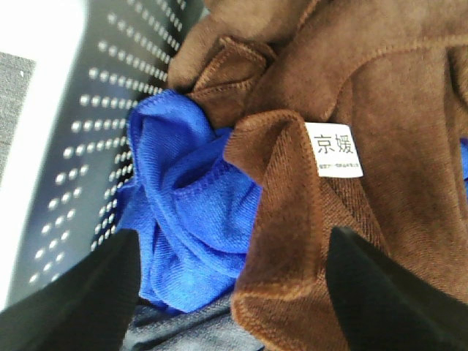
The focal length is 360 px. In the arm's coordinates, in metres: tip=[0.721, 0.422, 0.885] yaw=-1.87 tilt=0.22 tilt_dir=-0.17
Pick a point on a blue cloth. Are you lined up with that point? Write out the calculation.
Blue cloth: pixel (190, 190)
Where the gripper would land: (233, 200)
Error right in the picture ≈ -0.020 m
Error up in the picture ≈ 0.008 m
Picture right, in the arm's axes = (cos(yaw), sin(yaw)) = (cos(-1.87), sin(-1.87)) = (-0.295, -0.956)
Picture up, in the arm's axes = (-sin(yaw), cos(yaw)) = (0.956, -0.295)
Move = error right × picture right + error up × picture up = -0.020 × (-0.295, -0.956) + 0.008 × (0.956, -0.295) = (0.014, 0.017) m
Goal = tip + move = (0.721, 0.422) + (0.014, 0.017) = (0.735, 0.439) m
Length of the move = √(0.014² + 0.017²) = 0.022 m
Lined up (within 0.02 m)? 0.022 ≥ 0.02, so no
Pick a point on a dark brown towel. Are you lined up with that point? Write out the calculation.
Dark brown towel: pixel (358, 81)
Where the gripper would land: (233, 200)
Error right in the picture ≈ 0.062 m
Error up in the picture ≈ 0.063 m
Picture right, in the arm's axes = (cos(yaw), sin(yaw)) = (cos(-1.87), sin(-1.87)) = (-0.295, -0.956)
Picture up, in the arm's axes = (-sin(yaw), cos(yaw)) = (0.956, -0.295)
Move = error right × picture right + error up × picture up = 0.062 × (-0.295, -0.956) + 0.063 × (0.956, -0.295) = (0.042, -0.078) m
Goal = tip + move = (0.721, 0.422) + (0.042, -0.078) = (0.763, 0.344) m
Length of the move = √(0.042² + (-0.078)²) = 0.089 m
Lined up (within 0.02 m)? 0.089 ≥ 0.02, so no
